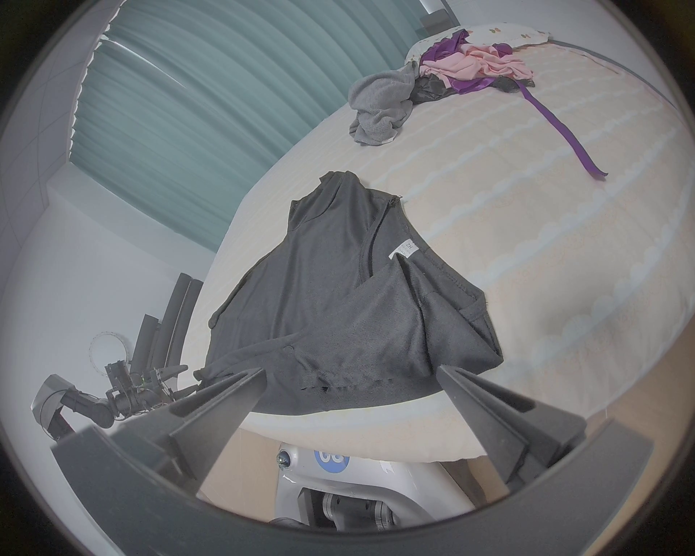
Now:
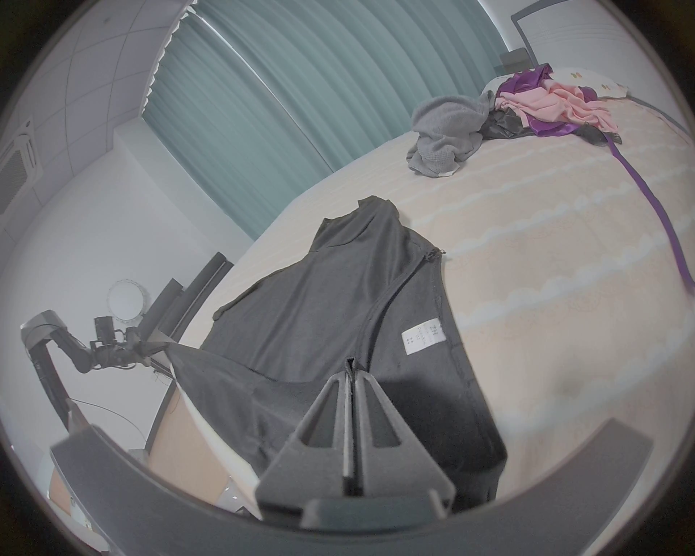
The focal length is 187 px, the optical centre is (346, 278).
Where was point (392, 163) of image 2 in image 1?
[337, 140]
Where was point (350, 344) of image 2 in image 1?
[354, 277]
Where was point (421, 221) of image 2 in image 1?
[378, 181]
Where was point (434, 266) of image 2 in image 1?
[397, 208]
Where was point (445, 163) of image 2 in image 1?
[386, 132]
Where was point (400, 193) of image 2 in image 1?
[353, 164]
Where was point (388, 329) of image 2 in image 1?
[378, 257]
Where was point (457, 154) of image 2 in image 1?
[394, 122]
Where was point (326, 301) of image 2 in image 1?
[322, 259]
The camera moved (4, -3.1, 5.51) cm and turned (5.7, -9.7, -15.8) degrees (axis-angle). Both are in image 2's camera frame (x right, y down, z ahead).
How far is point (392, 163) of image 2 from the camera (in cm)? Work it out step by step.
In image 1: (337, 140)
Lens distortion: too large to triangulate
Estimated depth ≈ 51.8 cm
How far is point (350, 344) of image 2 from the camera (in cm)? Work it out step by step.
In image 1: (354, 277)
Lens distortion: small
With the camera's turn undone = (354, 277) rotated by (-5.7, 9.7, 15.8) degrees = (383, 302)
Parallax in y = 302 - 344 = -42 px
Pixels from centre = 302 - 278 = 24 px
Depth = (focal length × move down - pixels from centre × move ahead) / parallax = (187 × (-3.1) - 24 × 5.51) / (-42) = (-579.7 - 132.24) / (-42) = -711.94 / (-42) = 17.0 cm
